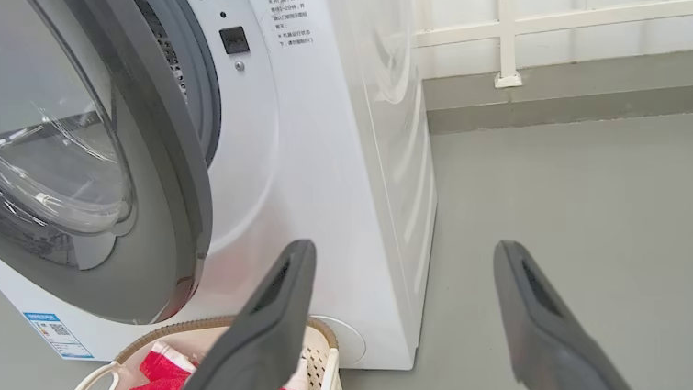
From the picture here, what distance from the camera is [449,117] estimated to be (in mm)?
1278

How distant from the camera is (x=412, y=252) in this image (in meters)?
0.66

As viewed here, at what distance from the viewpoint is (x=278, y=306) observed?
0.09 meters

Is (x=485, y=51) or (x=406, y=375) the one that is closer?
(x=406, y=375)

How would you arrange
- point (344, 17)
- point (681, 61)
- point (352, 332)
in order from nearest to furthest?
point (344, 17) < point (352, 332) < point (681, 61)

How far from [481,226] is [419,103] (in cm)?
28.4

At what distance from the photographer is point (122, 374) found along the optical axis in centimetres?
58.8

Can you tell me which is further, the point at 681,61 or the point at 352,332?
the point at 681,61

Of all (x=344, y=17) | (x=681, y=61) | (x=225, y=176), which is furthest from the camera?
(x=681, y=61)

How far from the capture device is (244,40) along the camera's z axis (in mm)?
429

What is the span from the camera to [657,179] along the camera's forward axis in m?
0.91

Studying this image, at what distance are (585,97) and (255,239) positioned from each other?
1.01m

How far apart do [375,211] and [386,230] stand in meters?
0.05

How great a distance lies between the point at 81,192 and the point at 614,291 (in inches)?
30.09

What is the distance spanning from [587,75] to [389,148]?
3.289 feet

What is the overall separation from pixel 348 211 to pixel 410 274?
0.663ft

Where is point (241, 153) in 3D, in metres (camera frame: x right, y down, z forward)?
(-0.112, -0.044, 0.499)

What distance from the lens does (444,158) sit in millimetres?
1178

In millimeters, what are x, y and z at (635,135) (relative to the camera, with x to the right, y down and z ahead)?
(725, -152, 1075)

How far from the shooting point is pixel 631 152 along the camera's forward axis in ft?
3.33

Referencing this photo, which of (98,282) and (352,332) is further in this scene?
(352,332)

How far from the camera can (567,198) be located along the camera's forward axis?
3.008 feet

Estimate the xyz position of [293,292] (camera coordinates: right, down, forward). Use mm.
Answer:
(-11, 19, 90)
